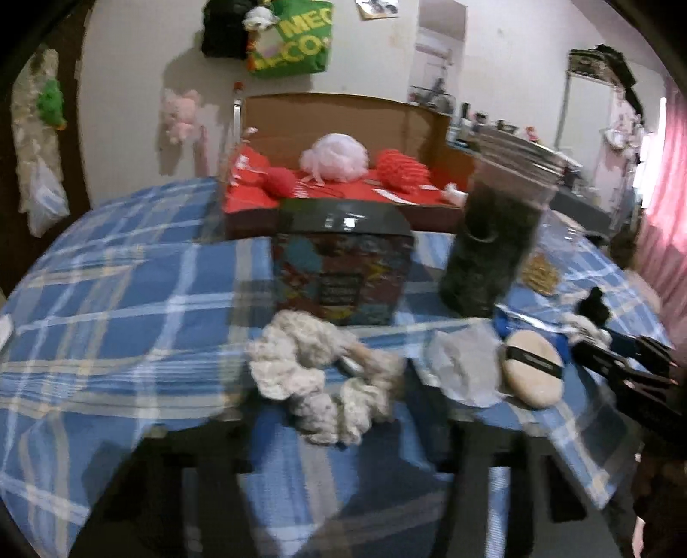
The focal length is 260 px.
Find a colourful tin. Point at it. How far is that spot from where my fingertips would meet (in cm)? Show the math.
Where the fingertips would meet: pixel (343, 366), depth ≈ 13.1 cm
Colourful tin: pixel (340, 267), depth ≈ 12.4 cm
Ahead = object depth - fingertip depth = 12.4 - 13.1 = -0.7 cm
Right of the fingertips ≈ -0.1 cm
Down from the fingertips ≈ -4.9 cm
Straight-line distance = √(ahead² + right² + down²) = √((-0.7)² + (-0.1)² + (-4.9)²) = 5.0 cm
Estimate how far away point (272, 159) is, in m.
0.385
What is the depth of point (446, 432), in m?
0.071
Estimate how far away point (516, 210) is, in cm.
12.2
